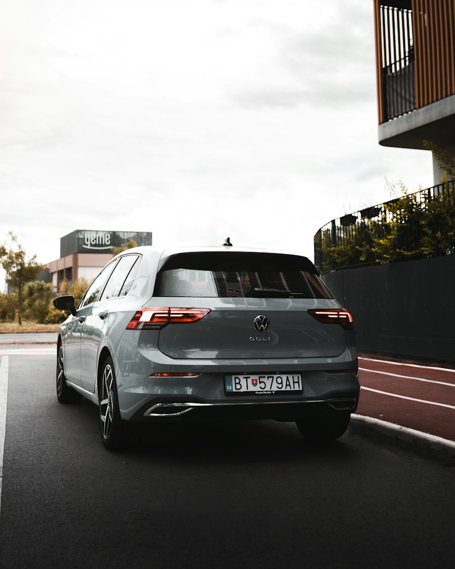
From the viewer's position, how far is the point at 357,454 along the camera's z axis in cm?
584

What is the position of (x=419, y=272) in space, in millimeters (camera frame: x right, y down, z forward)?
(3707, -225, 13708)

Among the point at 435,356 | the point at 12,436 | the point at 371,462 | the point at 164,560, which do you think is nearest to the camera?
the point at 164,560

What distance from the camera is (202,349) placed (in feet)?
17.5

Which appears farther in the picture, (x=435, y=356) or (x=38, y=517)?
(x=435, y=356)

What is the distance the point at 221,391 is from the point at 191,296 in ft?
2.51

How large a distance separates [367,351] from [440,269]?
3298 millimetres

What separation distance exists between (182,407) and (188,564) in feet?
6.35

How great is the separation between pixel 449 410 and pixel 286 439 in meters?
2.10

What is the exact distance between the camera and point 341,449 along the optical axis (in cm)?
603

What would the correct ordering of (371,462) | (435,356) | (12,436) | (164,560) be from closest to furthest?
1. (164,560)
2. (371,462)
3. (12,436)
4. (435,356)

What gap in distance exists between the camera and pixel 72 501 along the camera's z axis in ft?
14.5

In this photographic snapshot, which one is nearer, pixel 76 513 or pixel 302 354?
pixel 76 513

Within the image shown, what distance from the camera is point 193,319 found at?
5.35 metres

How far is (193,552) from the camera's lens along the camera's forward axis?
3534mm

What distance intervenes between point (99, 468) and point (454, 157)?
517 inches

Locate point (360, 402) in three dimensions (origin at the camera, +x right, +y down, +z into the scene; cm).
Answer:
(155, 137, 827)

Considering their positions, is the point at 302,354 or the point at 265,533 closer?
the point at 265,533

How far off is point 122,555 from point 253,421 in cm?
409

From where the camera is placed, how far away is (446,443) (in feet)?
18.5

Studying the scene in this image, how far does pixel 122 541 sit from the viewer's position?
12.1 ft

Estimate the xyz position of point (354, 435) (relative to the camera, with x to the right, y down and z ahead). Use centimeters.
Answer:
(120, 142, 674)

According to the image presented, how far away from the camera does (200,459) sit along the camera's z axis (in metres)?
5.65
